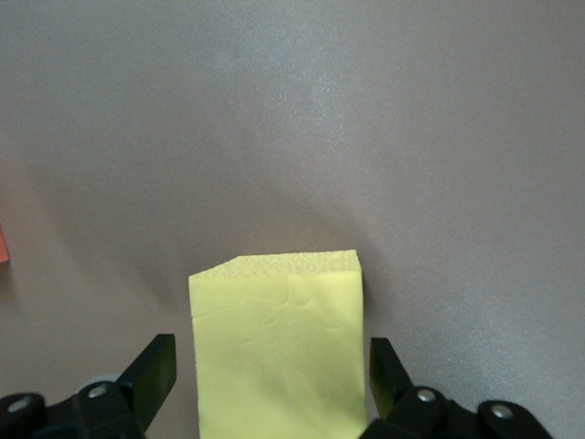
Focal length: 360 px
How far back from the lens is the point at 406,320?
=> I'd say 0.173 metres.
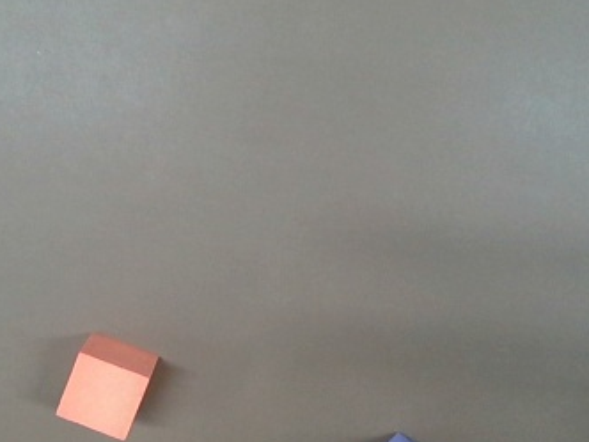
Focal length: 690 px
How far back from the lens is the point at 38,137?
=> I'd say 0.575 metres.
